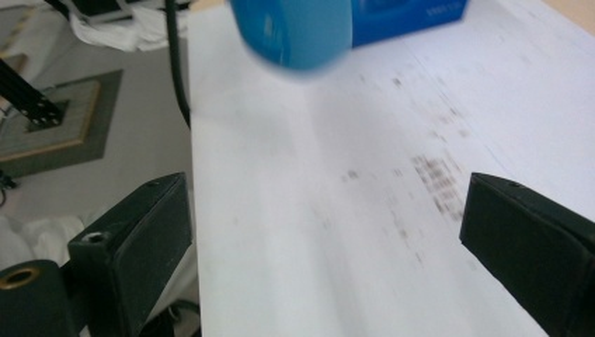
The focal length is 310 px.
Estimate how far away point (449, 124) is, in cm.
32.4
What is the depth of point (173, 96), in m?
1.45
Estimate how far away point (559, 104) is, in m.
0.32
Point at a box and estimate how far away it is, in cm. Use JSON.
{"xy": [388, 18], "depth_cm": 39.0}
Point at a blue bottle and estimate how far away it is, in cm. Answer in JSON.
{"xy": [296, 31], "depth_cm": 12.1}
